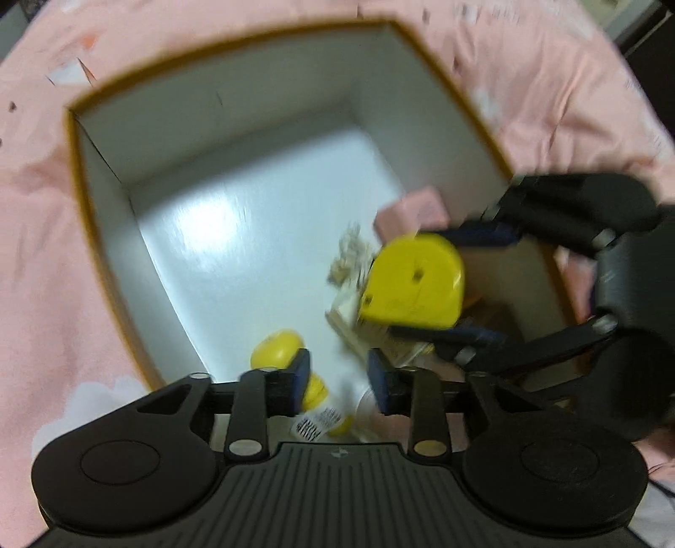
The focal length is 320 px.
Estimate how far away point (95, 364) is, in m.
0.14
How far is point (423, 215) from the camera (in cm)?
21.2
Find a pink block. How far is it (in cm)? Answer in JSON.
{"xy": [418, 210], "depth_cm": 21.2}
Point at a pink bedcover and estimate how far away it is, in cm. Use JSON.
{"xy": [561, 101], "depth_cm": 25.9}
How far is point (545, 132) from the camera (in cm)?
27.5
